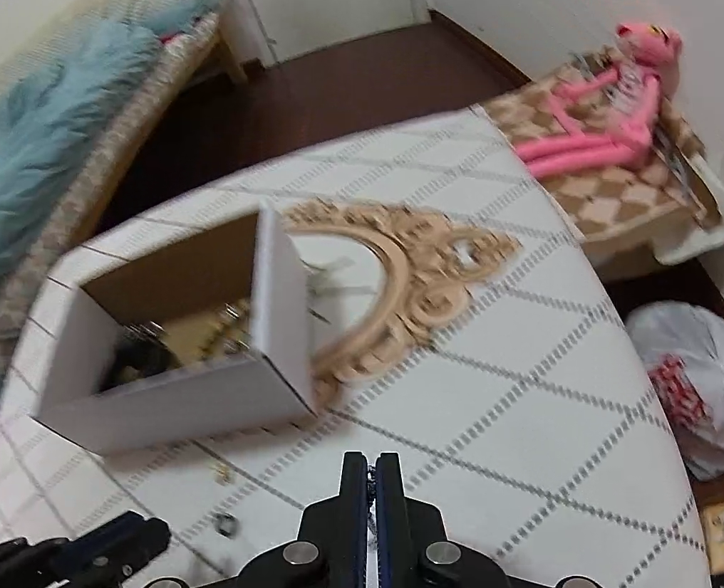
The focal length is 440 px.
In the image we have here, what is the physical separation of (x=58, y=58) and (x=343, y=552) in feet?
7.44

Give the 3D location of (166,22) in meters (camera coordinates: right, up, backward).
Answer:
(-0.779, 1.130, -1.406)

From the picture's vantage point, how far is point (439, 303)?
27.4 cm

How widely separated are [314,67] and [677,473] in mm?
2168

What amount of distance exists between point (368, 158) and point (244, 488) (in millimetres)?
308

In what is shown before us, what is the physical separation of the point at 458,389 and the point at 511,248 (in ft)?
0.37

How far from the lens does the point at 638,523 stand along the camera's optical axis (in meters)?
0.16

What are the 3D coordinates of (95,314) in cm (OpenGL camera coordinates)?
(-21.3, -1.0, -30.6)

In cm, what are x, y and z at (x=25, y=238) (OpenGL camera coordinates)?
(-54.1, 11.0, -55.5)

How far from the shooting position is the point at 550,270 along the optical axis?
0.27 meters

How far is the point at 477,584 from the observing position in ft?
0.20

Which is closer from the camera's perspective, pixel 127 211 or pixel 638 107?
pixel 638 107

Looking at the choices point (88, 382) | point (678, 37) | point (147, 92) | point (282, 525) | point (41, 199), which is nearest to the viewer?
point (282, 525)

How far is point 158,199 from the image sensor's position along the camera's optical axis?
4.810ft

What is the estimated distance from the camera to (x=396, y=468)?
0.356 ft

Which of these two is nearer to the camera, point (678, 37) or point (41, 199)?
point (678, 37)

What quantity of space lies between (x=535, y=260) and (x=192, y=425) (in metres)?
0.24

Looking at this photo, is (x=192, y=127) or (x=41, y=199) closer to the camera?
(x=41, y=199)

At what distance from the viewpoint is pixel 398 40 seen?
1944 mm

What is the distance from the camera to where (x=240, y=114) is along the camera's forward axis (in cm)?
177.6

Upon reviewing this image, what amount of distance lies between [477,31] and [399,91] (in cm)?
45.2

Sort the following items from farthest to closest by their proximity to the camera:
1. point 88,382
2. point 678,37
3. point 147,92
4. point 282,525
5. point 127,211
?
point 127,211
point 147,92
point 678,37
point 88,382
point 282,525

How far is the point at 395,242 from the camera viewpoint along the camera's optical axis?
321mm
